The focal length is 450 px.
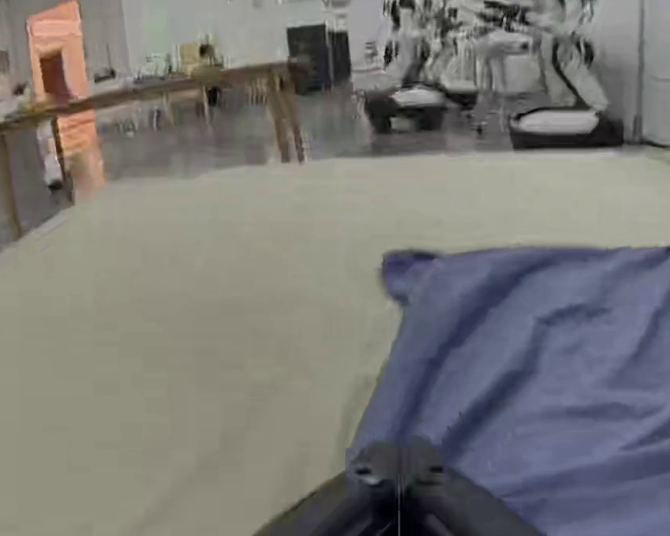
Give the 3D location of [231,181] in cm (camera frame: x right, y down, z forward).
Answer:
(-25.9, -21.2, 108.7)

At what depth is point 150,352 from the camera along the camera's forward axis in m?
0.45

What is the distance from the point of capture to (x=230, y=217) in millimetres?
835

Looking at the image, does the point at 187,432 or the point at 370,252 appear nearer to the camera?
the point at 187,432

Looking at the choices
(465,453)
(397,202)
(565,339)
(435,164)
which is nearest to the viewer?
(465,453)

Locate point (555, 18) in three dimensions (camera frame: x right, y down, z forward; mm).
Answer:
(1216, -1425, 2074)

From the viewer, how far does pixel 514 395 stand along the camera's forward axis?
32.7cm

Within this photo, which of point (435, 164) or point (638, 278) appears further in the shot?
point (435, 164)

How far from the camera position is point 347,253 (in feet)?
2.04

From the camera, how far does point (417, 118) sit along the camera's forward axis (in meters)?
3.73

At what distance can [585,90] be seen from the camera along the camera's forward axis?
2.33 m

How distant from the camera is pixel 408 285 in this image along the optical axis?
508 mm

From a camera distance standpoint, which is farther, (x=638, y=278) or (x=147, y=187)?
(x=147, y=187)

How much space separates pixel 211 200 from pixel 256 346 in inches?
23.07

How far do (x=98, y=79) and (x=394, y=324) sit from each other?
2.31 m

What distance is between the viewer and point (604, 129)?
2.23m

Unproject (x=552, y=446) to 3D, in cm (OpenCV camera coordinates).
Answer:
(14.9, 12.8, 27.6)

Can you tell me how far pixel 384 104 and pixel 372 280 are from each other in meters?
3.49

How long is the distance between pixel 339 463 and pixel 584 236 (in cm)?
48.5

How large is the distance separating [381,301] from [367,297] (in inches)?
0.76

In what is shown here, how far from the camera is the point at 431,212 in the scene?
73.6cm

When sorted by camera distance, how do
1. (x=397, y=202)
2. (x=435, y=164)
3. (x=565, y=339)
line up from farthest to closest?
1. (x=435, y=164)
2. (x=397, y=202)
3. (x=565, y=339)

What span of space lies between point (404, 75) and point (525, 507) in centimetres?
405.6
